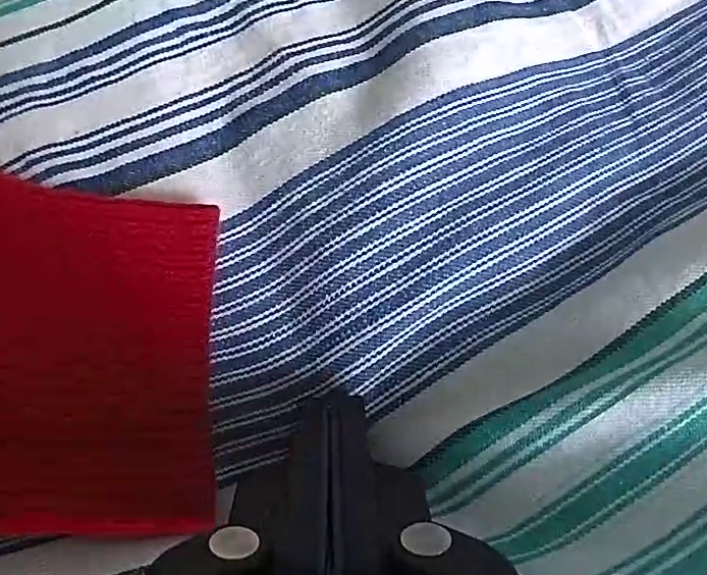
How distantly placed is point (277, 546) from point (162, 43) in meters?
0.127

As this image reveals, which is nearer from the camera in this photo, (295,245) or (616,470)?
(616,470)

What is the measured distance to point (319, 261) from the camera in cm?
11.8

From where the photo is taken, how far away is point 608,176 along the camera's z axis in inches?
5.00

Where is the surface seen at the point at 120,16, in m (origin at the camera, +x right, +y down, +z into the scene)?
(-0.064, -0.075, 0.155)

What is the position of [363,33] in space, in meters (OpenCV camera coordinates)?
(0.003, -0.062, 0.146)

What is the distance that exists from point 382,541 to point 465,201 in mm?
71

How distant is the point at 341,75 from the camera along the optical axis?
0.140m

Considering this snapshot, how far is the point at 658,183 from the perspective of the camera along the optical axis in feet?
0.413

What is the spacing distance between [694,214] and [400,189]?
0.064 metres

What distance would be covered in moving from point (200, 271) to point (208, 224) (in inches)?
0.43

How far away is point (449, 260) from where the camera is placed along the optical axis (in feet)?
0.387

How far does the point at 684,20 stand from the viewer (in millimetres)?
150

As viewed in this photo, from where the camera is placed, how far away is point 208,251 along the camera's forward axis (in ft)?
0.380

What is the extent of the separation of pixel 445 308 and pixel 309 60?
70 millimetres

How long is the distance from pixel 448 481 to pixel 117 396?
0.189ft

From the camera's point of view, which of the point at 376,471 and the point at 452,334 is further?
the point at 452,334

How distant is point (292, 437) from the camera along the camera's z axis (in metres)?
0.098

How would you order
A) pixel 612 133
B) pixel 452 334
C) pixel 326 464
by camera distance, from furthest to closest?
pixel 612 133
pixel 452 334
pixel 326 464

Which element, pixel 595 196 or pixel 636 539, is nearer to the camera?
pixel 636 539

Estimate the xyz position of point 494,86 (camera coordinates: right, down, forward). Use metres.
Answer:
(0.033, -0.046, 0.137)

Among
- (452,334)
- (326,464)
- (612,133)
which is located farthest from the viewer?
(612,133)

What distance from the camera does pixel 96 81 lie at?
14.3cm
